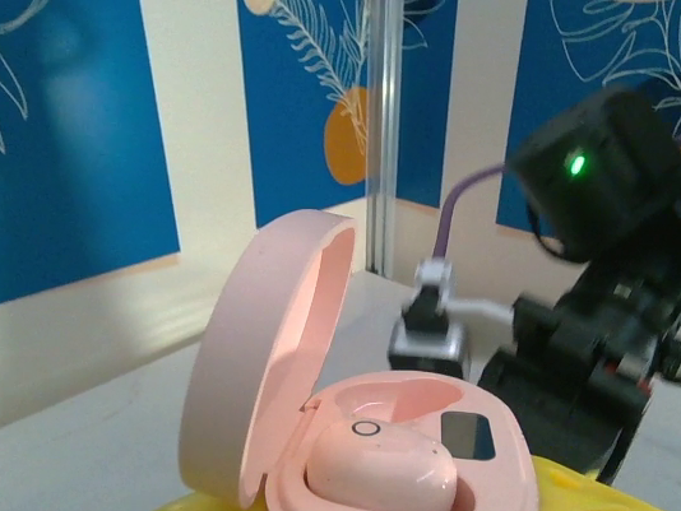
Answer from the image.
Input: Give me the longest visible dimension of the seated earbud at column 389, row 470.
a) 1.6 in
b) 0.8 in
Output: b) 0.8 in
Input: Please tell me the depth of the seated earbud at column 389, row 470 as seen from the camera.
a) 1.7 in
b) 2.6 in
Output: b) 2.6 in
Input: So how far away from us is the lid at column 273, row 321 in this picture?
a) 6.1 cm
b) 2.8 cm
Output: a) 6.1 cm
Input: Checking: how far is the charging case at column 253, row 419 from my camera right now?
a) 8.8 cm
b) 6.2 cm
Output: b) 6.2 cm
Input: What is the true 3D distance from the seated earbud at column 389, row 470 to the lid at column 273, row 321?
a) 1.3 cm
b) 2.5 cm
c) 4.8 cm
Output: b) 2.5 cm
